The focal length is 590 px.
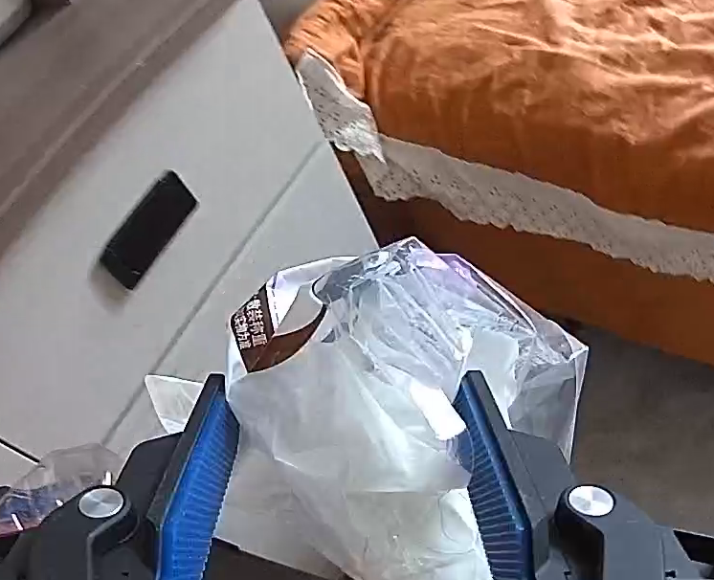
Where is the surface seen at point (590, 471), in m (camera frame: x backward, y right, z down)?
(-0.828, 0.358, 0.283)

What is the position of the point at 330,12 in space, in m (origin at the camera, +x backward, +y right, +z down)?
(-0.628, -0.030, -0.320)

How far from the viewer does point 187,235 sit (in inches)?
15.03

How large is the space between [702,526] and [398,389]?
0.859 meters

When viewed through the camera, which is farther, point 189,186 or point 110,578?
point 189,186

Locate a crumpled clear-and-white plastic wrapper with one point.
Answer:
[396, 406]

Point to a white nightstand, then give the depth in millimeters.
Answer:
(119, 214), 331 millimeters

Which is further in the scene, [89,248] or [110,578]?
[89,248]

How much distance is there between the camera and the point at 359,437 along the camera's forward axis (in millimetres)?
106

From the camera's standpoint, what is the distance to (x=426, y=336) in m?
0.114

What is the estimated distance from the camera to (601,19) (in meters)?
0.600

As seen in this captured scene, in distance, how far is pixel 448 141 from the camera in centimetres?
63.2

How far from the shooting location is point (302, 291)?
0.124m

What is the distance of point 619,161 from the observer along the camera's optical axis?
1.742 feet

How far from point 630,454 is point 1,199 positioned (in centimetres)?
88.0

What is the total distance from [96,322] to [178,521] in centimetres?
29.5

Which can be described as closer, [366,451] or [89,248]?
[366,451]

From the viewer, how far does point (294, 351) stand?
4.49 inches

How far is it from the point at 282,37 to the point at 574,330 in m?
0.675
